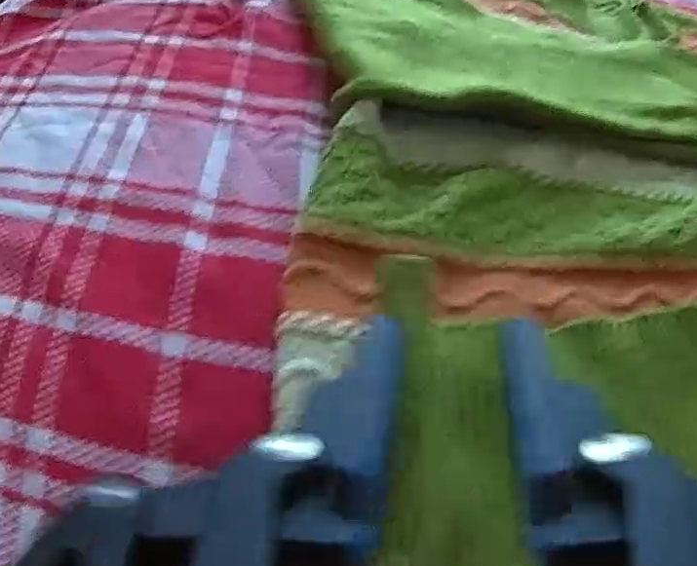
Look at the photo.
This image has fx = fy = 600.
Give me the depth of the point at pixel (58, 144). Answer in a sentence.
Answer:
The point at pixel (58, 144) lies at roughly 20.3 centimeters from the camera.
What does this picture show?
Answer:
A blurry dark two-fingered gripper is held over a green knitted item with orange and pale bands, next to red and white plaid fabric.
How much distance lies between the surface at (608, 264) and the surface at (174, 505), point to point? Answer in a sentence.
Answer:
The distance separating the surface at (608, 264) and the surface at (174, 505) is roughly 16.1 centimeters.
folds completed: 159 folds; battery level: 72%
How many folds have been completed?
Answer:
159 folds have been completed.
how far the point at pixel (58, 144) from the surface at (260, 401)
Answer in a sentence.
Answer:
The surface at (260, 401) lies at a distance from the point at pixel (58, 144) of about 12.7 centimeters.
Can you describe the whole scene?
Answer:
Red and white plaid fabric covers the left side, and a green knitted textile with orange and cream bands lies on the right, with part of it folded over at the top. Two dark gripper fingers with shiny metallic spots reach in from the bottom edge, out of focus.
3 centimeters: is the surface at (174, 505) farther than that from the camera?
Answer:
yes
